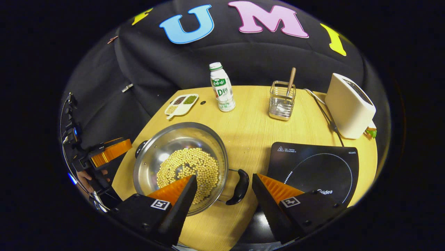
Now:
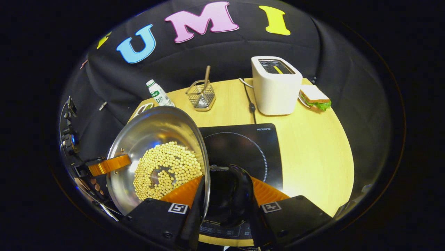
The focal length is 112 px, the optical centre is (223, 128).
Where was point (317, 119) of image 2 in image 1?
[368, 145]
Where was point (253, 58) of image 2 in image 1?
[337, 76]
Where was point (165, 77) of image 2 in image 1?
hidden
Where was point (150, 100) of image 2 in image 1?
[191, 90]
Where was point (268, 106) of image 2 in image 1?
[350, 129]
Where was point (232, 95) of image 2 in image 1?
[308, 108]
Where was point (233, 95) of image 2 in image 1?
[309, 108]
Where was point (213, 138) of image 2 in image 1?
[317, 160]
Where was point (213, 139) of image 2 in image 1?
[316, 162]
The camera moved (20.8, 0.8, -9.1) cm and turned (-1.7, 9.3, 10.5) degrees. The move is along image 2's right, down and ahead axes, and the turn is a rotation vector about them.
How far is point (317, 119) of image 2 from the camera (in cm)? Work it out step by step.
In image 1: (368, 145)
Lens distortion: too large to triangulate
Estimated depth: about 28.8 cm
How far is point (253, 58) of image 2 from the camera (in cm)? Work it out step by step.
In image 1: (337, 76)
Lens distortion: too large to triangulate
Estimated depth: about 33.6 cm
